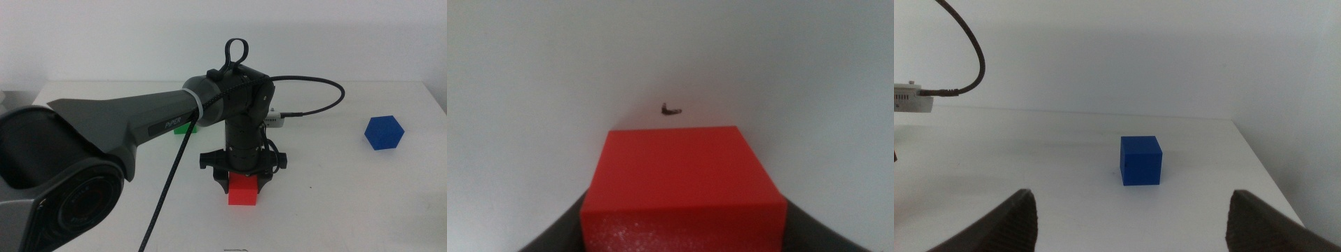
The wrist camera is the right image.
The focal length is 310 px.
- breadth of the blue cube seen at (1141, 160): 5.5 centimetres.
